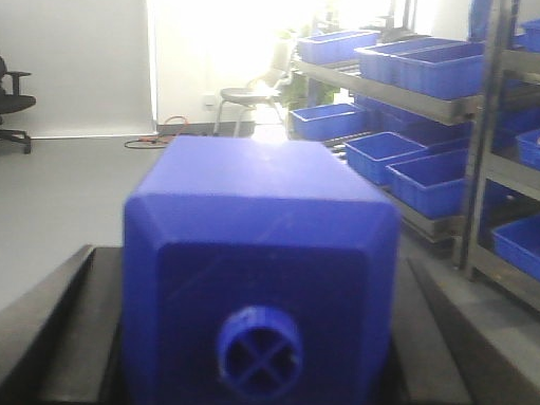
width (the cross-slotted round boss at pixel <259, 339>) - 0.012 metres
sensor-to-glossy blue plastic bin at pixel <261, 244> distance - 0.076 metres
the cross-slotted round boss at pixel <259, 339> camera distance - 0.077 metres
